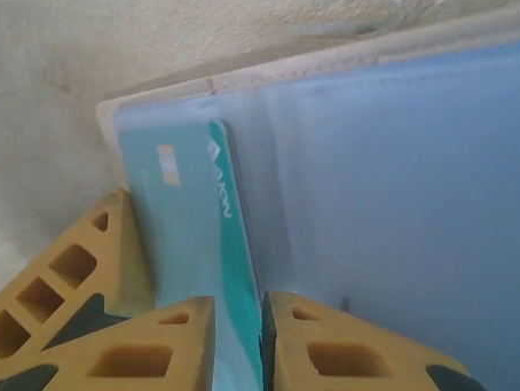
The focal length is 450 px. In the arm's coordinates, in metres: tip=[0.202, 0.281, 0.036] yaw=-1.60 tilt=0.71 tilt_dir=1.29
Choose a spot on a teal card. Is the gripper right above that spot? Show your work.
Teal card: at (207, 223)
Where the gripper would land: (293, 274)
Error right in the picture ≈ -0.023 m
Error up in the picture ≈ 0.008 m
Picture right, in the arm's axes = (cos(yaw), sin(yaw)) = (cos(-1.60), sin(-1.60)) = (-0.029, -1.000)
Picture up, in the arm's axes = (-sin(yaw), cos(yaw)) = (1.000, -0.029)
Move = error right × picture right + error up × picture up = -0.023 × (-0.029, -1.000) + 0.008 × (1.000, -0.029) = (0.009, 0.023) m
New position = tip + move = (0.202, 0.281) + (0.009, 0.023) = (0.211, 0.304) m
Distance to move = √(0.009² + 0.023²) = 0.025 m
Lined up (within 0.02 m)? 0.025 ≥ 0.02, so no
